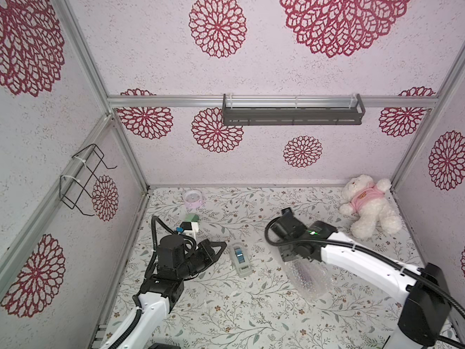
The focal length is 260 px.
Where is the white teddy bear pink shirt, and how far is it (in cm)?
(366, 199), 107.0 cm
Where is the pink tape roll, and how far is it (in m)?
(194, 201), 1.151 m
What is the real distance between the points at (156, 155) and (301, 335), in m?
0.910
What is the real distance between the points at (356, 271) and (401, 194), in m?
0.890
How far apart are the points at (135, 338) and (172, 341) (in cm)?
38.4
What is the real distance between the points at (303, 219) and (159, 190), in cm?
68.2
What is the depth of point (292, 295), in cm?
90.9
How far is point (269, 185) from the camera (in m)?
1.267
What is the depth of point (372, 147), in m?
1.126
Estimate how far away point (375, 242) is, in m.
1.045
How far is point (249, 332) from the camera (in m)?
0.835
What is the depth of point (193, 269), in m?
0.696
